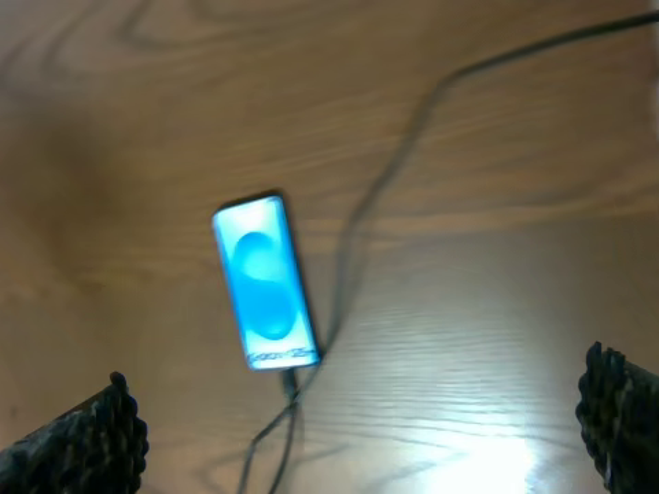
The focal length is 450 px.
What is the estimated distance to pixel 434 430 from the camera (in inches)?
14.87

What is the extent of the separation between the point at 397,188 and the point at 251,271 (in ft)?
0.509

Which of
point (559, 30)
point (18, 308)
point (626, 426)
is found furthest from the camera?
point (18, 308)

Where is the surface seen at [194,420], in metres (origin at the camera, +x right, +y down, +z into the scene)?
(-0.143, 0.185, 0.479)

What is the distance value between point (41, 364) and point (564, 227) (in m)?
0.602

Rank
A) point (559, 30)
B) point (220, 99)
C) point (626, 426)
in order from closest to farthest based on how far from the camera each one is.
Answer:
point (626, 426), point (559, 30), point (220, 99)

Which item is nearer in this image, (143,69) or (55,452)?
(55,452)

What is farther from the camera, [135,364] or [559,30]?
[135,364]

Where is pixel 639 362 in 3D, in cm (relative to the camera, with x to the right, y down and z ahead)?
(22.4, 8.4, 31.2)

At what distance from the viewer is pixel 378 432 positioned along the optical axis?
0.398m

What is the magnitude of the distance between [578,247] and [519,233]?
0.042m

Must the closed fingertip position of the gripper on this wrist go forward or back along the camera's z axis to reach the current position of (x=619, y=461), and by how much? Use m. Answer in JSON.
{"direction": "back", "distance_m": 0.021}

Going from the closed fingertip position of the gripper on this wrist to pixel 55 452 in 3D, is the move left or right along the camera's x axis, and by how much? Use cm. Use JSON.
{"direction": "left", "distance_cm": 4.8}

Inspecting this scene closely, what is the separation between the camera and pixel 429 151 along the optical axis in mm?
350

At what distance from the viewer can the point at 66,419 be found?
0.079 meters

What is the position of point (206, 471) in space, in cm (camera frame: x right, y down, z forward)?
(-13.2, 24.2, 48.3)

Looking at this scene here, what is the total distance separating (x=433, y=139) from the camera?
0.347m

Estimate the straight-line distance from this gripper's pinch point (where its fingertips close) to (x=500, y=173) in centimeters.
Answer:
28.3

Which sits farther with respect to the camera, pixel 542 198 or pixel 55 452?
pixel 542 198

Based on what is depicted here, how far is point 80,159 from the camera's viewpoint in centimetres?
49.1

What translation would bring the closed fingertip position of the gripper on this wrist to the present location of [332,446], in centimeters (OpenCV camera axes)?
(0.1, 15.3, 32.4)

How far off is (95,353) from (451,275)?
1.365 ft

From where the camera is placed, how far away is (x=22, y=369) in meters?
0.576

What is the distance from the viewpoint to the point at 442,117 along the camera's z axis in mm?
342

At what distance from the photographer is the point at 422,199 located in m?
0.357

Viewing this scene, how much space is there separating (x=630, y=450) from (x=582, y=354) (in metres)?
0.296

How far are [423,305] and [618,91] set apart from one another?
0.209 metres
